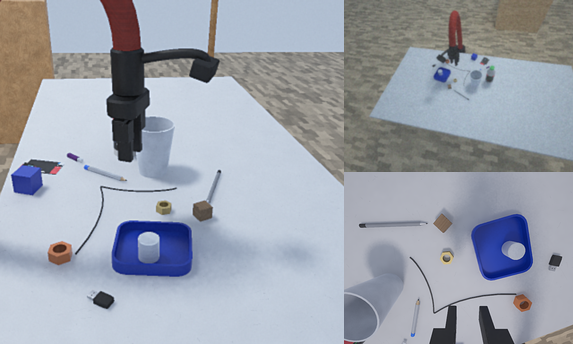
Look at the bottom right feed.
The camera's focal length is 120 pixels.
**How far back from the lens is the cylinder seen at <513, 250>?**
The depth is 8.7 inches.

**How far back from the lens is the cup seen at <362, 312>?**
The depth is 9.0 inches.

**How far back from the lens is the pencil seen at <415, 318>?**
The depth is 11.5 inches.

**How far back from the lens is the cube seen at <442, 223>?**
The depth is 8.9 inches.

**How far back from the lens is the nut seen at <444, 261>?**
The depth is 10.2 inches.

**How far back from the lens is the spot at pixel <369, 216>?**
The depth is 9.7 inches.

